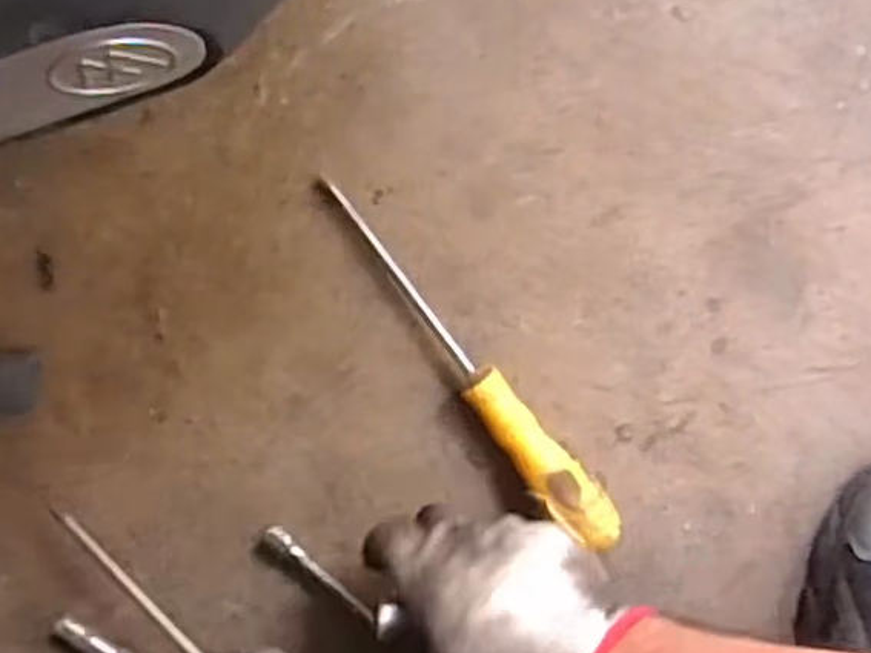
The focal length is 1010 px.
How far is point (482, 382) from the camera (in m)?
0.522
